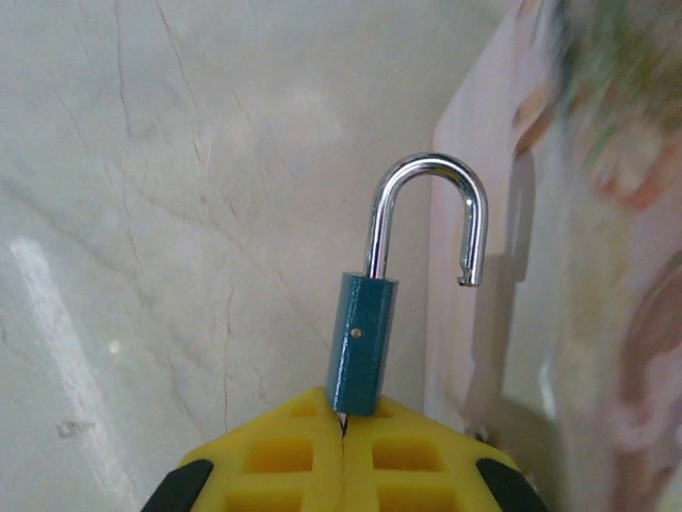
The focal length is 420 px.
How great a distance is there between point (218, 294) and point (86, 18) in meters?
0.121

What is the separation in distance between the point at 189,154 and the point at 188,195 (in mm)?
16

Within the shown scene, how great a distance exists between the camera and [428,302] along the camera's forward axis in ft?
0.502

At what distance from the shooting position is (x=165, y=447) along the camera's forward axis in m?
0.140

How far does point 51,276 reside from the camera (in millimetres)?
146

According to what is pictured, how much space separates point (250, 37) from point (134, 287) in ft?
0.351

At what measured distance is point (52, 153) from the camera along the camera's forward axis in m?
0.153

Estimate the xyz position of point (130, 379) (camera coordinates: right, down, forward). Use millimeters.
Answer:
(-71, 42, 143)

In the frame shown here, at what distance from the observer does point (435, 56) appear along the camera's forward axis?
0.171 meters

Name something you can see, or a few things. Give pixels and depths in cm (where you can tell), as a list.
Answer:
- chrome shackle (436, 164): 8.0 cm
- key (343, 424): 7.7 cm
- padlock (361, 346): 7.4 cm
- pink floral tin (597, 321)

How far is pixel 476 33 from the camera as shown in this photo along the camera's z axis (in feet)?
0.573

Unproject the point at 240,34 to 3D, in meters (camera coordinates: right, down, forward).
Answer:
(-0.038, -0.089, 0.166)

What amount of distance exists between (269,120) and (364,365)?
11.8cm

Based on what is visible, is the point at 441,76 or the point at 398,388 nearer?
the point at 398,388

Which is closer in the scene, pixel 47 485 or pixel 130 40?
pixel 47 485

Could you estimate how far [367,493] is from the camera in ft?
0.186

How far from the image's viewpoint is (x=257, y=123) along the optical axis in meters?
0.161
